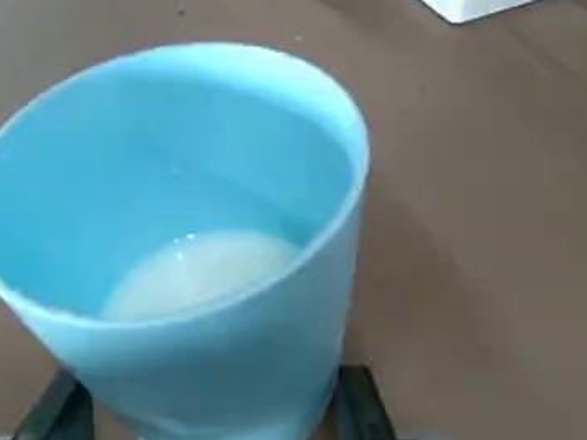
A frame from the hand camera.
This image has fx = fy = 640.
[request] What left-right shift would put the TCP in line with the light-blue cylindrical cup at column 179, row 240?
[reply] Estimate: 0.5 in to the left.
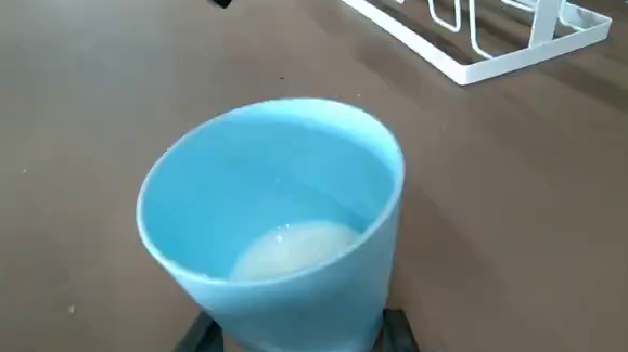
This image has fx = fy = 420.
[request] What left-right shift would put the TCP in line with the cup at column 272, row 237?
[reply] Estimate: 0.6 in to the left.
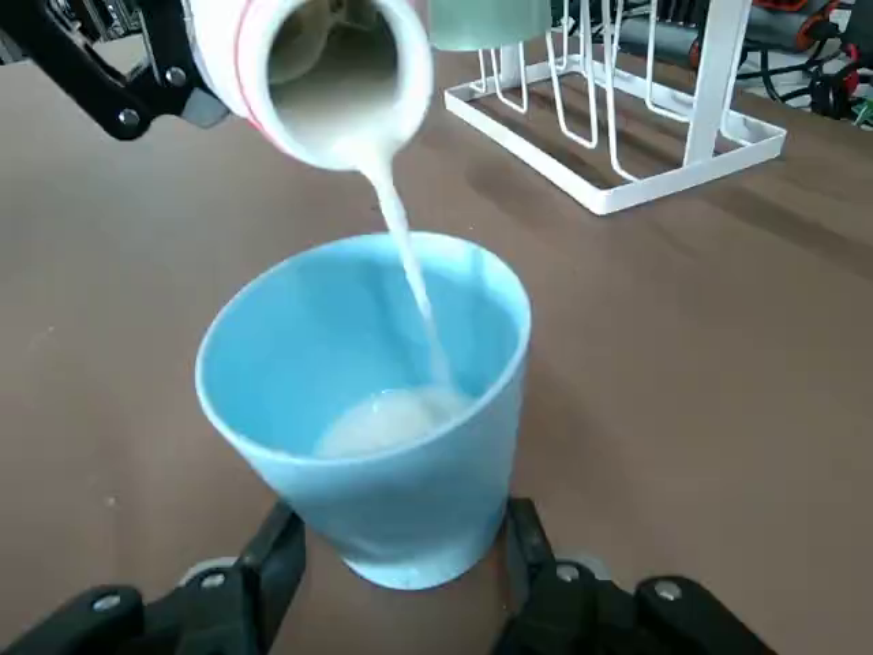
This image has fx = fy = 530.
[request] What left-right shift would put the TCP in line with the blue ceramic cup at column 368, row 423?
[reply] Estimate: 0.5 in to the left.
